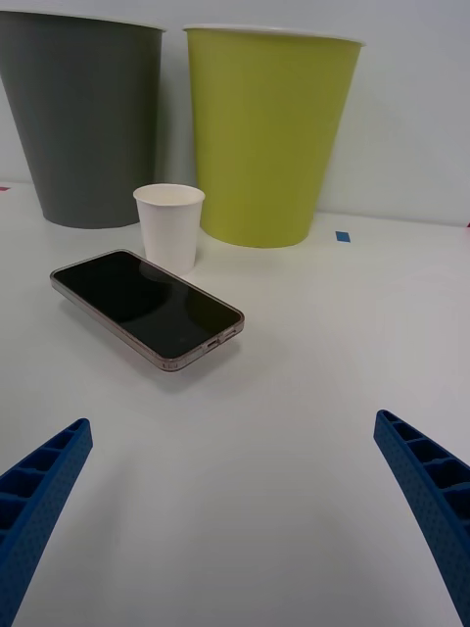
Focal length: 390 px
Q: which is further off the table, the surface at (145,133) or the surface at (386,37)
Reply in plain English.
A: It's the surface at (386,37).
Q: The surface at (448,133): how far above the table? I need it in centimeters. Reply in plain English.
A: Its height is 13.7 centimeters.
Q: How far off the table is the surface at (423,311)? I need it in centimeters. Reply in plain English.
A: Its height is 0.0 centimeters.
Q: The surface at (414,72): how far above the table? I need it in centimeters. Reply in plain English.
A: It's 20.7 centimeters up.
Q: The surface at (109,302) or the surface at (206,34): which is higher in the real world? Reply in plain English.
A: It's the surface at (206,34).
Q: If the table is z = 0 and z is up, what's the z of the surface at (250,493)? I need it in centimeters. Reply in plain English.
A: Its height is 0.0 centimeters.
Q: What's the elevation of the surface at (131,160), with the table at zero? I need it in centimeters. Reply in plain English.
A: Its height is 8.5 centimeters.
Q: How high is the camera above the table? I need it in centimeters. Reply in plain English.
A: It's 19.9 centimeters up.
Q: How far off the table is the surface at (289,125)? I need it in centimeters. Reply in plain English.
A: Its height is 14.7 centimeters.
